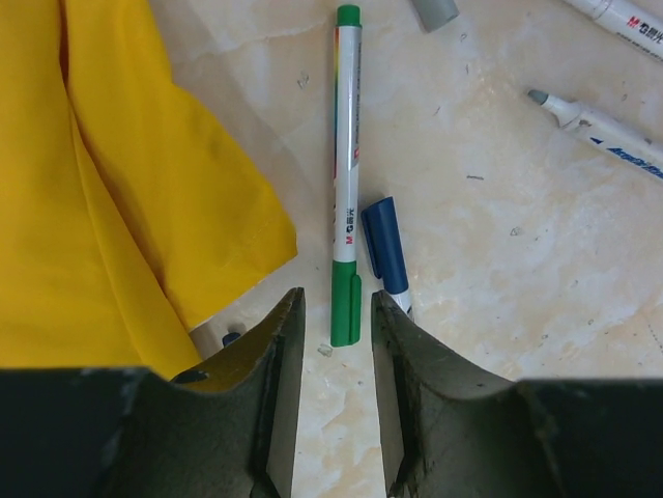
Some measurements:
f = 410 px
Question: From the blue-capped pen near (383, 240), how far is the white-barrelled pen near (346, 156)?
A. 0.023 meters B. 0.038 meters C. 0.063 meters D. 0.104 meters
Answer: B

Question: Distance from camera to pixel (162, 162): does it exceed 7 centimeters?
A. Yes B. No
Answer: A

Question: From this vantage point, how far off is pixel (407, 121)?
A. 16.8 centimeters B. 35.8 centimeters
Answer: A

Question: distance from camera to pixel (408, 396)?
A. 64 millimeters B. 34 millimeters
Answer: A

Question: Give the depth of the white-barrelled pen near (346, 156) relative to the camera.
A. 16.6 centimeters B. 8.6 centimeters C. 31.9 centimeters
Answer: A

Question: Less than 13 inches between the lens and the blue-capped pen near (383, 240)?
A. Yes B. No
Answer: A

